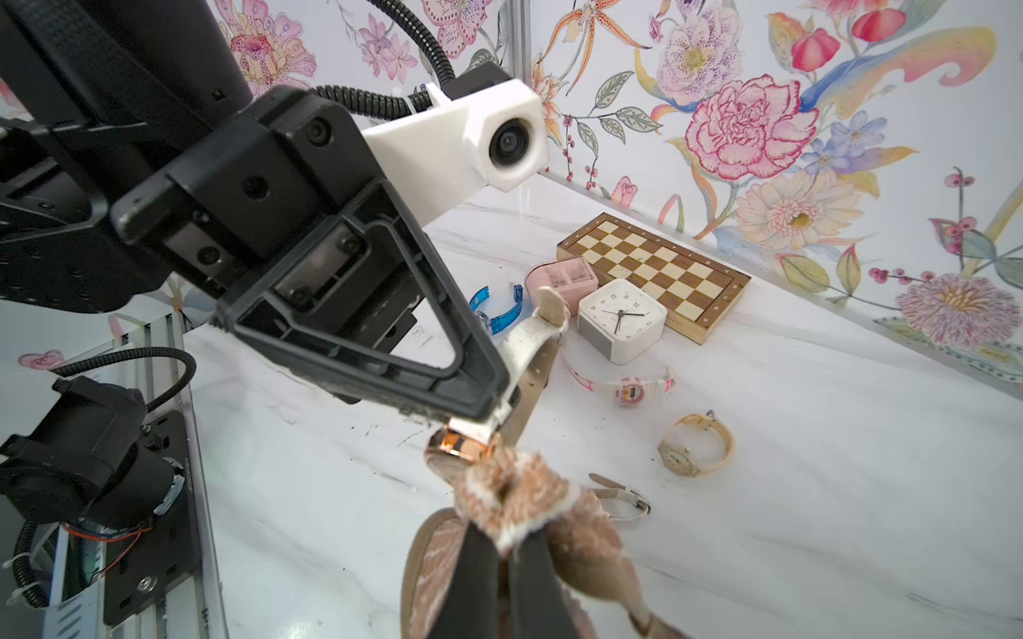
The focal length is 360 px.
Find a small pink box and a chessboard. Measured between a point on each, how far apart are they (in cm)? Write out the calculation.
Small pink box: at (570, 276), depth: about 48.5 cm
Chessboard: at (698, 287), depth: about 47.7 cm
Offset in the image plane: about 17.0 cm
Depth offset = 48.5 - 47.7 = 0.8 cm
Straight-line distance = sqrt(offset in the image plane^2 + depth offset^2) = sqrt(17.0^2 + 0.8^2) = 17.0 cm
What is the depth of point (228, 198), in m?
0.096
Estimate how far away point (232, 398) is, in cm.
46.0
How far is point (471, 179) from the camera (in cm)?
15.2
